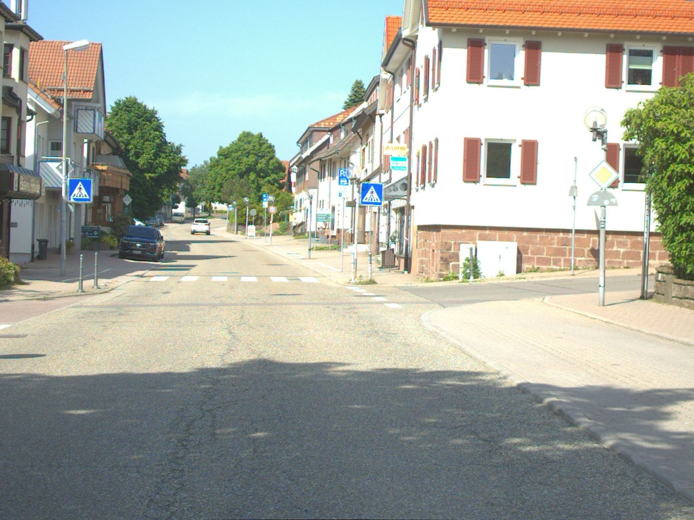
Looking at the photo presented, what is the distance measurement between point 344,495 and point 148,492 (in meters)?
1.15

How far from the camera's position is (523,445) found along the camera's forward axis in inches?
428

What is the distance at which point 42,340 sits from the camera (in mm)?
19963

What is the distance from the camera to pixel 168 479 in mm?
9196

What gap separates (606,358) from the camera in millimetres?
17760

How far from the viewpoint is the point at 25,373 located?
15.5m

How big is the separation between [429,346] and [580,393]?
537cm

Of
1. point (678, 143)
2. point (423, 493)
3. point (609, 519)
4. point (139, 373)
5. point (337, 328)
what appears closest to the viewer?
point (609, 519)

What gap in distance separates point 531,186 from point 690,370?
88.0 ft

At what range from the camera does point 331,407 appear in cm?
1283

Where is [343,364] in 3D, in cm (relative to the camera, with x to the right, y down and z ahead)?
(-4, 118, 1684)

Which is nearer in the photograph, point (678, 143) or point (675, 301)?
point (678, 143)

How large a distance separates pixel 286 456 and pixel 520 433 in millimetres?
2136

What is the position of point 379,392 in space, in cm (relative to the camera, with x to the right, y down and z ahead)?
(30, 125, 1408)

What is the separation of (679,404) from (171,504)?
6.27 meters

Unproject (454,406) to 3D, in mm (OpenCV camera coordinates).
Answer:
(946, 1277, 13063)

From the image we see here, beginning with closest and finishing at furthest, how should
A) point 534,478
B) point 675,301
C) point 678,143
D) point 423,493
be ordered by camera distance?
point 423,493, point 534,478, point 678,143, point 675,301

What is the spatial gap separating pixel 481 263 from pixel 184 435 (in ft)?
106

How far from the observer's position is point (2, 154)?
49886mm

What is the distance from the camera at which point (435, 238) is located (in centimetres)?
4841

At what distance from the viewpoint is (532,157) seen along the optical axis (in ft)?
141

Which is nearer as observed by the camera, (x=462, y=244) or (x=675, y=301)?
(x=675, y=301)

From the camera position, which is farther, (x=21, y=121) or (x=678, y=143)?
(x=21, y=121)
